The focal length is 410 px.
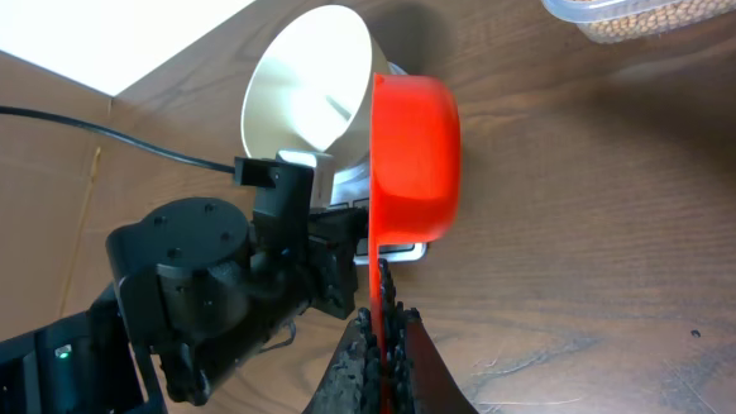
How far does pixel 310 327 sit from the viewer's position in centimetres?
43.9

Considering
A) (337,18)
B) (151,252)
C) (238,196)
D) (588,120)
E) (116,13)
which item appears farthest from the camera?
(116,13)

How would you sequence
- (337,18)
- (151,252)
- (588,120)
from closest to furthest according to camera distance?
(151,252)
(588,120)
(337,18)

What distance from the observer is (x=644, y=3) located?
248mm

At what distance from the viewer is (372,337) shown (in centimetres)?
8.0

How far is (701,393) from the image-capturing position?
242 millimetres

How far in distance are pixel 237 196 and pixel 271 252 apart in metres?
0.287

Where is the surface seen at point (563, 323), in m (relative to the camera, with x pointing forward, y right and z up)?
(0.295, 0.141, -0.084)

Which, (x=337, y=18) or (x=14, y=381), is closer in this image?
(x=14, y=381)

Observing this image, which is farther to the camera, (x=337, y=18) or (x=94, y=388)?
(x=337, y=18)

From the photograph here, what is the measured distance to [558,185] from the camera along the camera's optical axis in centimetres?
32.0

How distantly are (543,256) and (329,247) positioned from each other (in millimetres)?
164

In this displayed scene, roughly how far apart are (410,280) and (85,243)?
0.804 meters

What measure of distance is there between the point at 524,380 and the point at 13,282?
95.2 centimetres

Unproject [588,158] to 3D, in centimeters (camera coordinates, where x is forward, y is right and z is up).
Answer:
(31.0, 16.9, 3.7)

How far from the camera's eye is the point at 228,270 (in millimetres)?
217

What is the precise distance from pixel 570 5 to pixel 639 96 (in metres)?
0.089

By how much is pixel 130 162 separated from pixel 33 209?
232mm

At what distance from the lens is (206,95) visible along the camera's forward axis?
703 mm

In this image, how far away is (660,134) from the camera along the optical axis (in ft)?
0.936

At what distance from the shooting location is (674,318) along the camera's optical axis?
25.7 centimetres

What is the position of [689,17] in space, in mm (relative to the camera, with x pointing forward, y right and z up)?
(272, 219, 129)

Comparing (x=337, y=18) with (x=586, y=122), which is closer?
(x=586, y=122)
